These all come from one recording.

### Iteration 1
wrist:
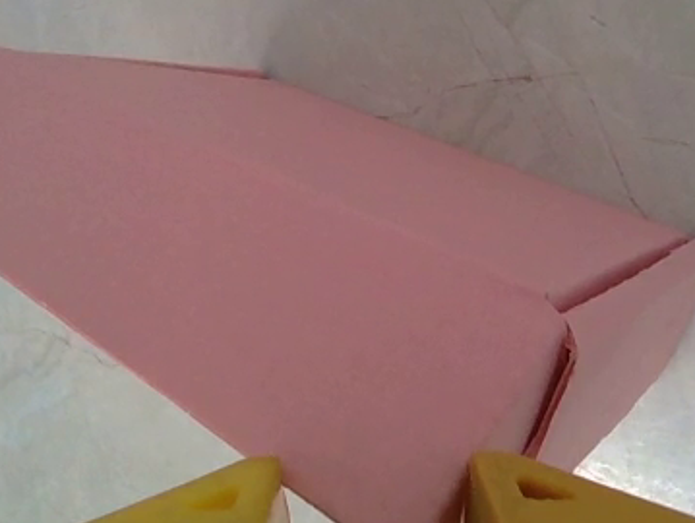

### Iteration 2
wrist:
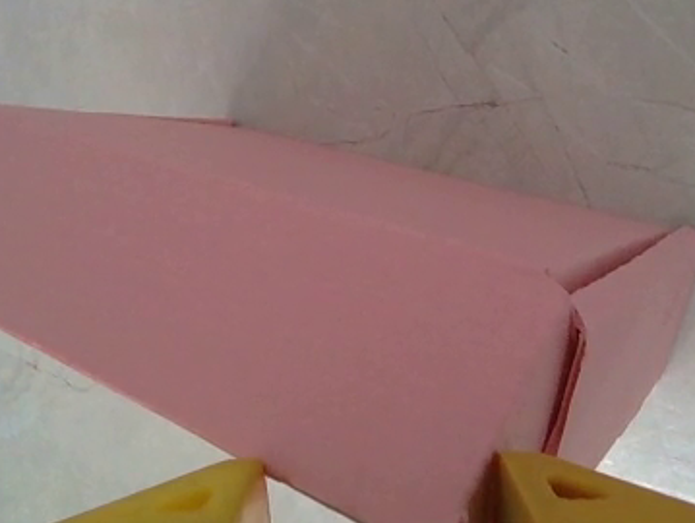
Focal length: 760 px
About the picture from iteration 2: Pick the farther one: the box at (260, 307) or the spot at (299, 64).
The spot at (299, 64)
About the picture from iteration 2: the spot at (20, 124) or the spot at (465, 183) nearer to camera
The spot at (20, 124)
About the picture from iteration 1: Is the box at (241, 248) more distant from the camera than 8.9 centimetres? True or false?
True
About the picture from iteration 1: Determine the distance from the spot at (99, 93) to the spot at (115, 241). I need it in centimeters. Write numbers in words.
Four centimetres
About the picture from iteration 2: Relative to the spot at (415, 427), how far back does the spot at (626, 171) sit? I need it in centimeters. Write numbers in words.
Ten centimetres
